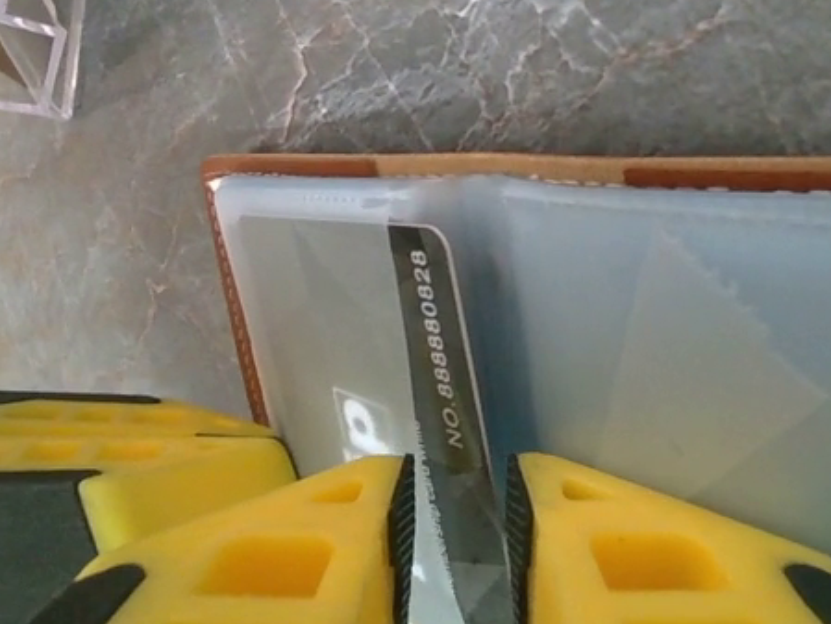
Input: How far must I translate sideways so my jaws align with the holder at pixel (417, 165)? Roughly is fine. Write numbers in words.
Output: Seven millimetres left
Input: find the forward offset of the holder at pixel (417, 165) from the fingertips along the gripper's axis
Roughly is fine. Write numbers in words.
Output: Thirty-two millimetres
